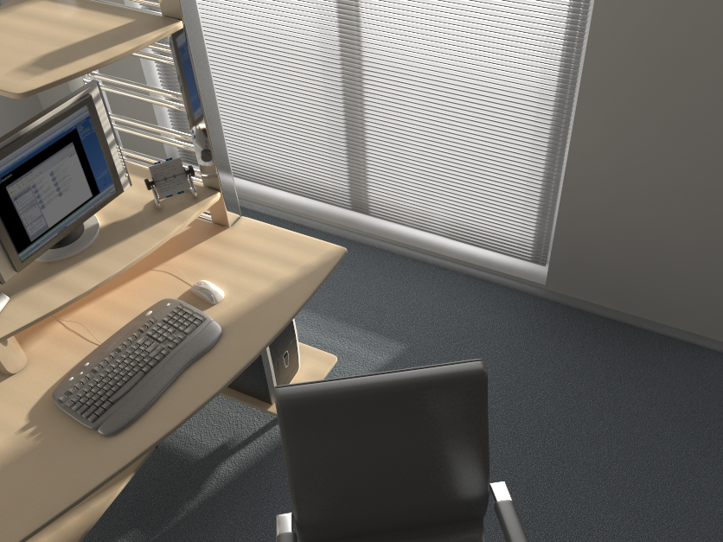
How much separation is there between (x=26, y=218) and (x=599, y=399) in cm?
210

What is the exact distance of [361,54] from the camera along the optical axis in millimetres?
3053

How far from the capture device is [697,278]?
2.92 meters

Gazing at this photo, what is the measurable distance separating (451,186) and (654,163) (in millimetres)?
876

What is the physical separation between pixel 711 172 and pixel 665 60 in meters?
0.44

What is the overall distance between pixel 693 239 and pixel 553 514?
1129mm

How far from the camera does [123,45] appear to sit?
6.63 feet

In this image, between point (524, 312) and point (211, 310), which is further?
point (524, 312)

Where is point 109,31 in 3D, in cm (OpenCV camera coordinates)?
(-67, -64, 208)

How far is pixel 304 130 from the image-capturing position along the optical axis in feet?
11.4

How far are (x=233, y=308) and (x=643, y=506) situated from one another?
1.54 m

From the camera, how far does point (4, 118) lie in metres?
3.96

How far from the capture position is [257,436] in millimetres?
2877

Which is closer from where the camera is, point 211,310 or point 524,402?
point 211,310

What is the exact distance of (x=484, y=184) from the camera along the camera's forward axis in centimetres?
319

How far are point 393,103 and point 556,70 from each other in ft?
2.34

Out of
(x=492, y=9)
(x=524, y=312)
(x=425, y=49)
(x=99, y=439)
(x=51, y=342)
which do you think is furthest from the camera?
(x=524, y=312)

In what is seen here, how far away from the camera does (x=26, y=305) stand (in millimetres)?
2175

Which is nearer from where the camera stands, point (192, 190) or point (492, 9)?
point (192, 190)

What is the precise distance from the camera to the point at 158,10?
11.2 feet

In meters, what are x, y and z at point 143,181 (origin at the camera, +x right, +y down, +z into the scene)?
(-0.72, -0.30, 2.57)

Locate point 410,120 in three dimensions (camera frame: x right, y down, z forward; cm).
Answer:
(20, -62, 316)

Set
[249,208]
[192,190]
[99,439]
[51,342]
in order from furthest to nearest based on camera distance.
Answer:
[249,208], [192,190], [51,342], [99,439]
